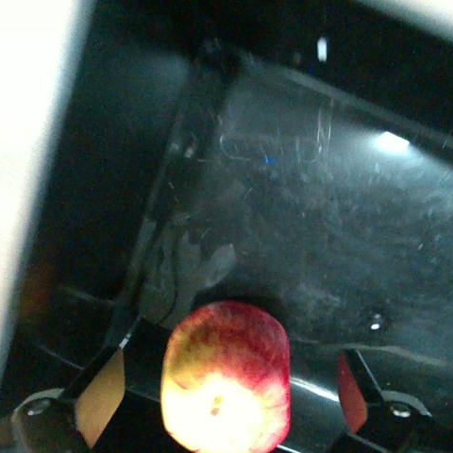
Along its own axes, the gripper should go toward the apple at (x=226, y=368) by 0.2 centimetres to the left and 0.0 centimetres up.
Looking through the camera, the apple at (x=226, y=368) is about 16.4 centimetres away.
